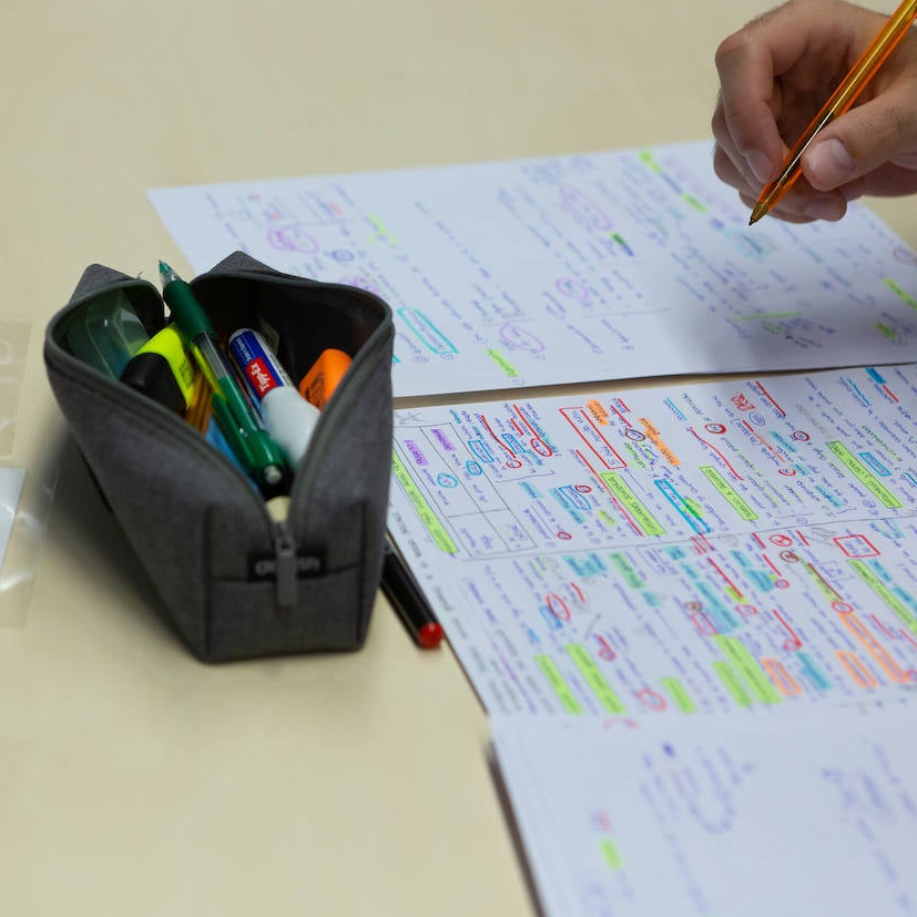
The width across the pencil case at (213, 497) works out to 8.1cm.
Going straight from the pencil case at (213, 497) to the black marker on table at (408, 599) covers 7.5cm.
The black marker on table at (408, 599) is approximately 0.9cm in width.
